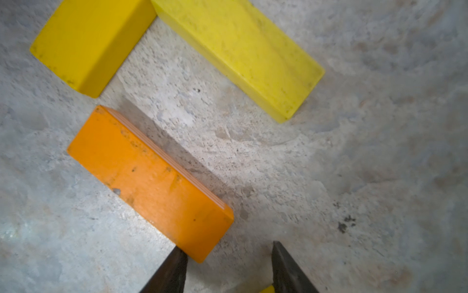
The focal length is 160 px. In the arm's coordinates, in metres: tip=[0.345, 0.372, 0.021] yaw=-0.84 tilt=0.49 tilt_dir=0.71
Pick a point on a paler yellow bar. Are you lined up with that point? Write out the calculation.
Paler yellow bar: at (233, 35)
Going straight down, the gripper lands at: (227, 244)
Error right in the image ≈ 0.002 m
Error up in the image ≈ 0.106 m
Image right, in the arm's axes = (cos(yaw), sin(yaw)) = (cos(-0.84), sin(-0.84)) = (0.667, -0.745)
Image up, in the arm's axes = (-sin(yaw), cos(yaw)) = (0.745, 0.667)
Move = error right * image right + error up * image up = 0.002 * (0.667, -0.745) + 0.106 * (0.745, 0.667) = (0.080, 0.069) m
Goal = tip + move = (0.345, 0.372) + (0.080, 0.069) = (0.425, 0.441) m
Distance to move = sqrt(0.080^2 + 0.069^2) = 0.106 m
Lined up (within 0.02 m)? 0.106 >= 0.02, so no
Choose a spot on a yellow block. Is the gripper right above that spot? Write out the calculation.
Yellow block: at (88, 37)
Going straight down, the gripper lands at: (227, 244)
Error right in the image ≈ -0.070 m
Error up in the image ≈ 0.105 m
Image right, in the arm's axes = (cos(yaw), sin(yaw)) = (cos(-0.84), sin(-0.84)) = (0.667, -0.745)
Image up, in the arm's axes = (-sin(yaw), cos(yaw)) = (0.745, 0.667)
Move = error right * image right + error up * image up = -0.070 * (0.667, -0.745) + 0.105 * (0.745, 0.667) = (0.032, 0.122) m
Goal = tip + move = (0.345, 0.372) + (0.032, 0.122) = (0.377, 0.494) m
Distance to move = sqrt(0.032^2 + 0.122^2) = 0.126 m
Lined up (within 0.02 m)? 0.126 >= 0.02, so no
